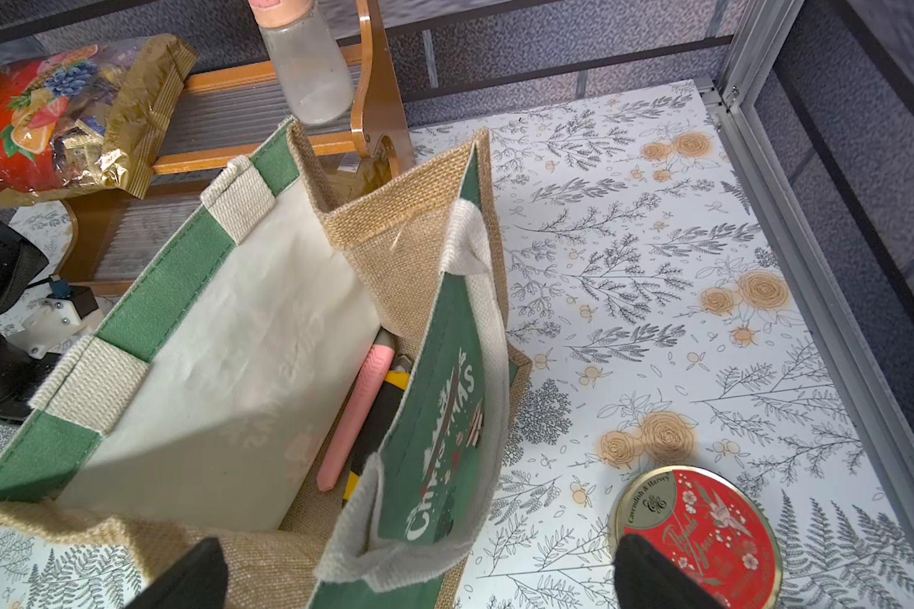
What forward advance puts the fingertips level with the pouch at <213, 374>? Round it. Still 6 in.
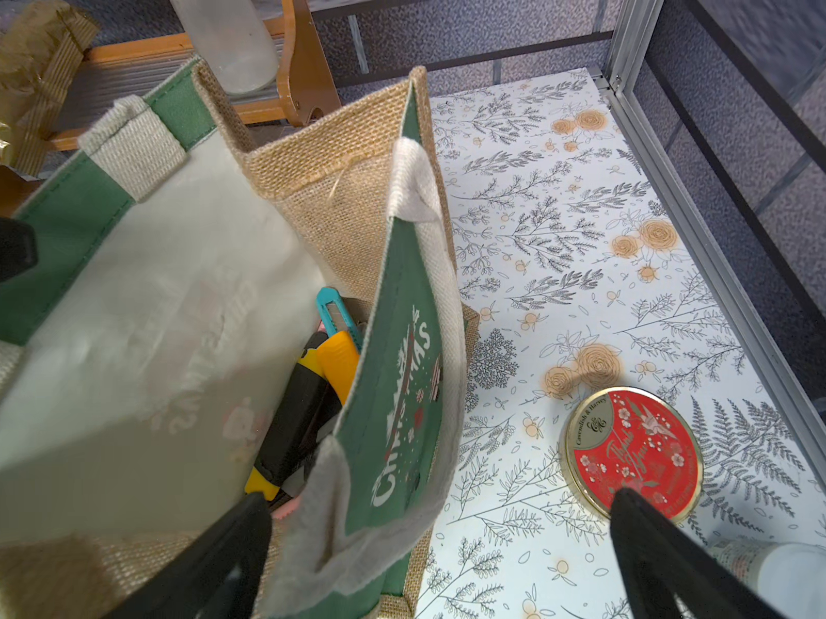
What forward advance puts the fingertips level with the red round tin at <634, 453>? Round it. Still 5 in.
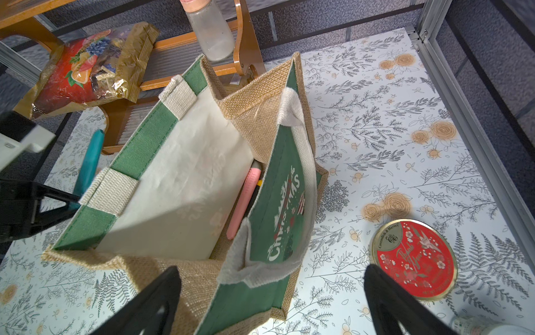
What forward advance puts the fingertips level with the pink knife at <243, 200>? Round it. Still 10 in.
